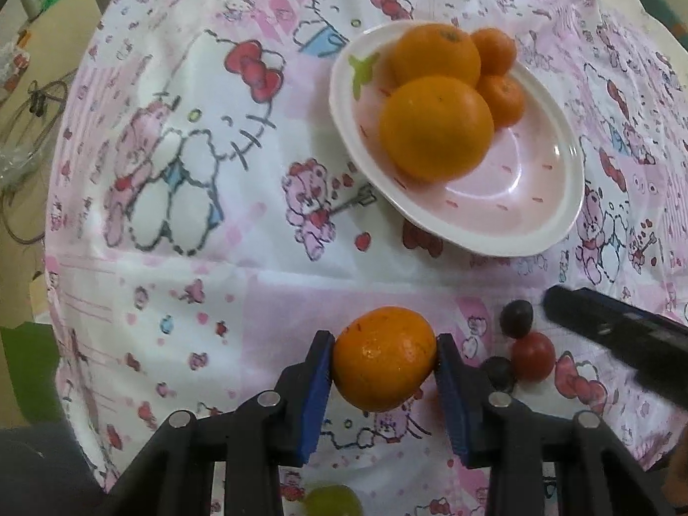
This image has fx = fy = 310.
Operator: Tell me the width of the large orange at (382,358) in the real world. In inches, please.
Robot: In reality, the large orange at (382,358) is 1.6in wide.
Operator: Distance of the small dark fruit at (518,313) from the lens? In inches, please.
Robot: The z-distance from the camera to the small dark fruit at (518,313) is 6.8in.
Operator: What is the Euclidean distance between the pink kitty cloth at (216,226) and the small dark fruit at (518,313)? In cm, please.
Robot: The distance from the pink kitty cloth at (216,226) to the small dark fruit at (518,313) is 17.4cm.
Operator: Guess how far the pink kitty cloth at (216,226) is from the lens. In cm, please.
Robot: The pink kitty cloth at (216,226) lies at roughly 12.9cm from the camera.
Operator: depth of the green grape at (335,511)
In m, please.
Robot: Relative to the camera, the green grape at (335,511) sits at a depth of 0.109m.
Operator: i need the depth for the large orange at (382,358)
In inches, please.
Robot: The large orange at (382,358) appears at a camera distance of 3.9in.
